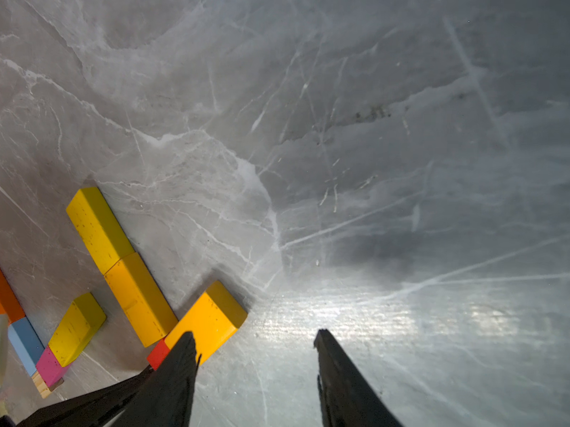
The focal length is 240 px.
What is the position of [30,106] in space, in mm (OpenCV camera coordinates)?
(-223, -88, 182)

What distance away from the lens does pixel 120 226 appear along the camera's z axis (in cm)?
17.6

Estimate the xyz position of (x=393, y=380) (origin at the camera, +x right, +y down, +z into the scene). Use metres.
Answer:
(0.054, 0.079, 0.131)

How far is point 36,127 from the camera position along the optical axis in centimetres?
18.5

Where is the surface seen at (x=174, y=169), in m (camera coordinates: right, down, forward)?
(-0.072, -0.027, 0.148)

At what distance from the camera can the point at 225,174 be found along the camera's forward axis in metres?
0.14

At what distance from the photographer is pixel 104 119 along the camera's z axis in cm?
15.8

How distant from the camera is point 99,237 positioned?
0.17 m

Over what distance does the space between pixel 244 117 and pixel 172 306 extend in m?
0.14

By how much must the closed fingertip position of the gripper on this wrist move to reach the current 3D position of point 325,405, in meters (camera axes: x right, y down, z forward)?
(0.025, 0.016, -0.006)

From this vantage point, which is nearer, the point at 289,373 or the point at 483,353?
the point at 483,353

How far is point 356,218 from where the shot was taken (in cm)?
12.0

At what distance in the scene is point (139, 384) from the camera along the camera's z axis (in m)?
0.17

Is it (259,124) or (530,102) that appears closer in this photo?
(530,102)

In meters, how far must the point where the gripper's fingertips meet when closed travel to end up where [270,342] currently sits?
0.06

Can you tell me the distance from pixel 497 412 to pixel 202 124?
0.634 feet

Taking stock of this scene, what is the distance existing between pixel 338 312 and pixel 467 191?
7.8 centimetres

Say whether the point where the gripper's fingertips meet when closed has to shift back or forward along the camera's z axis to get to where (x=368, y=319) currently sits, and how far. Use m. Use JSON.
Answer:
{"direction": "forward", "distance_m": 0.033}

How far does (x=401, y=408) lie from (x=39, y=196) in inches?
12.69

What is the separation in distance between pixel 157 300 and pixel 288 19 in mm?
183

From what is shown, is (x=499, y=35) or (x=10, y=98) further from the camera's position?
(x=10, y=98)

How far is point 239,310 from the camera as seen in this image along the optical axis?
0.15m

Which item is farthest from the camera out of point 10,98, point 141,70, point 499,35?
point 10,98

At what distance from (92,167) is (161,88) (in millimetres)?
92

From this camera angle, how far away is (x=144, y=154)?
15.3 cm

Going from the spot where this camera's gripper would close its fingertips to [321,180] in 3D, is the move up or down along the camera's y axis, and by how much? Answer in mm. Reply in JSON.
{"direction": "up", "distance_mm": 64}

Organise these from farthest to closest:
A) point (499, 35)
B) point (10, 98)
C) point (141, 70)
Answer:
point (10, 98)
point (141, 70)
point (499, 35)
